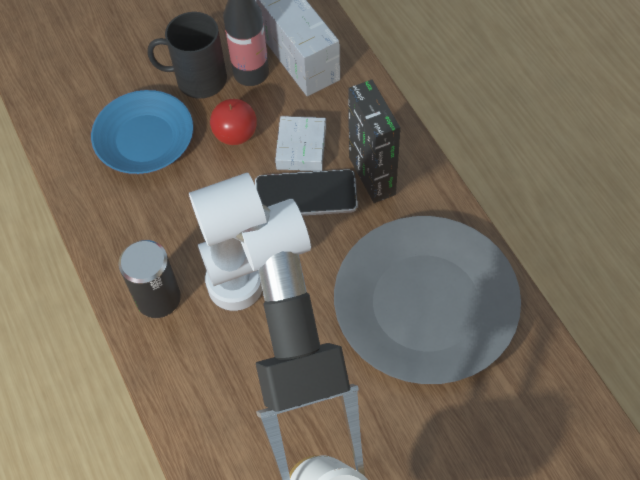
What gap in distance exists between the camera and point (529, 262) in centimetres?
219.9

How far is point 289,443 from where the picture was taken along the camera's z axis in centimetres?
128.5

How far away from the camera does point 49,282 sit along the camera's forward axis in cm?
221.5

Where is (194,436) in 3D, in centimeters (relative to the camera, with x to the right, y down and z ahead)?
(-17.0, 26.6, 129.4)

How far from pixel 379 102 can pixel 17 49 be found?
2.245 feet

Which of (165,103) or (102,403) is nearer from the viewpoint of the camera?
(165,103)

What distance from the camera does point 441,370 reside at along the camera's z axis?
1.31 m

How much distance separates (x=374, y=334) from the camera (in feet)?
4.42

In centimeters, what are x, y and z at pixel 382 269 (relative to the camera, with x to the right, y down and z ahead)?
(9.2, 4.3, 140.1)

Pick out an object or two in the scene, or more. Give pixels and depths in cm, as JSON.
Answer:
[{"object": "mug", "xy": [193, 66], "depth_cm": 150.0}, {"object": "can", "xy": [150, 278], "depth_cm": 127.7}]

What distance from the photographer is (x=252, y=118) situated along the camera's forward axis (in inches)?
58.53

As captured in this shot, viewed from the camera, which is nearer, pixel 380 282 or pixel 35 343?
pixel 380 282

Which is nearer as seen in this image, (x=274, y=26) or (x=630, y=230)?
(x=274, y=26)

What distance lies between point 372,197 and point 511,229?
2.857 ft

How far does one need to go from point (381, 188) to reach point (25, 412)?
1062 millimetres

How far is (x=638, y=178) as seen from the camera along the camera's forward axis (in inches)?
90.52

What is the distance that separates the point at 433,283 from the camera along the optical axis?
138.9cm

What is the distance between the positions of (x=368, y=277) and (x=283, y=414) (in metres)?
0.24
